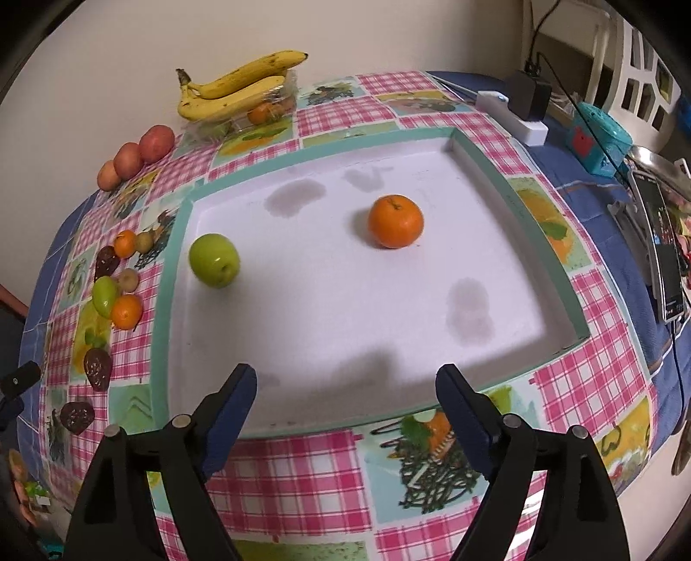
Of the two, pixel x=359, y=496 and the white tray located at x=518, y=203, the one nearest the camera is pixel x=359, y=496.
A string stretched from pixel x=166, y=342 to pixel x=359, y=496 would measure 174 mm.
The estimated depth of pixel x=520, y=204 from the camera is 164 mm.
